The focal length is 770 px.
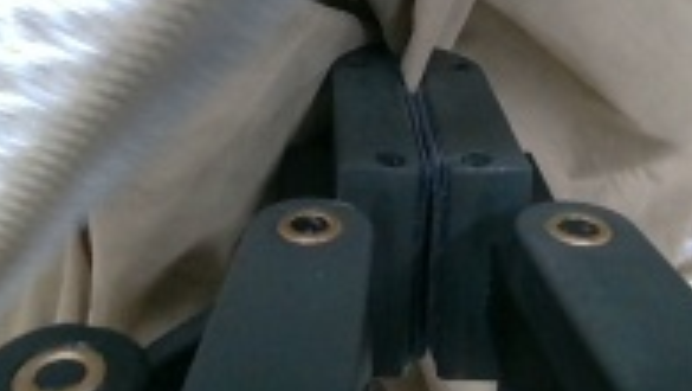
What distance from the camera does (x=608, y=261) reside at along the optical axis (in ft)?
0.23

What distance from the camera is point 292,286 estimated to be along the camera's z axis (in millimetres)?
68

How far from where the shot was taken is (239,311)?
6.5 cm

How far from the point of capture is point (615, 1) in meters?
0.14

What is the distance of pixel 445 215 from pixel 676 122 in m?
0.10

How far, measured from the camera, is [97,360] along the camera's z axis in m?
0.06

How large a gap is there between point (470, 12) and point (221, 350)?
10.1 centimetres

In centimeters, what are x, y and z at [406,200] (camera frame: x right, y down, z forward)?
(0.7, 0.0, 8.8)

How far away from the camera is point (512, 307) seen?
0.08 meters

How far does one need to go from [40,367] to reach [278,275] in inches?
0.81

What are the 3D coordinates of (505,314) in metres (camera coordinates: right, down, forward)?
(0.017, 0.012, 0.083)

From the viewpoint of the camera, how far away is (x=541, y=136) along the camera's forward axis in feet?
0.52

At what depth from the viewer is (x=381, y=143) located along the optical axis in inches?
3.64

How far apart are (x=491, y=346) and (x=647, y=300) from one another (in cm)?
2.7

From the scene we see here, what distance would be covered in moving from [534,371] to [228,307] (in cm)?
3.1

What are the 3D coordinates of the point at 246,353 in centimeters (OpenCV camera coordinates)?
(-0.8, 1.2, 6.0)

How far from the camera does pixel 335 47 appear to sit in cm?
12.4
